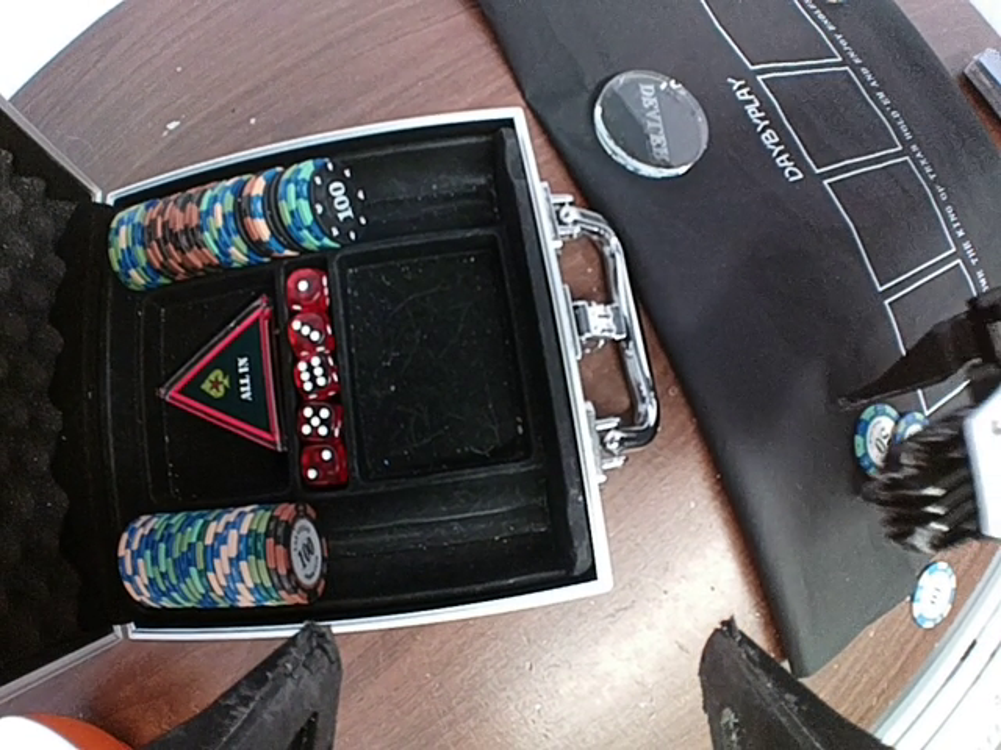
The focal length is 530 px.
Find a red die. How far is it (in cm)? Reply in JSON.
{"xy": [324, 461], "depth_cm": 19.5}
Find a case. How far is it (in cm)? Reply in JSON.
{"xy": [463, 516], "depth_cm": 21.1}
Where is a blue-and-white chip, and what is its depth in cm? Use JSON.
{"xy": [932, 597], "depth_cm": 22.5}
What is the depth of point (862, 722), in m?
0.21
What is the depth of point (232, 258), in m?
0.20
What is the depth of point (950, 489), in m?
0.10
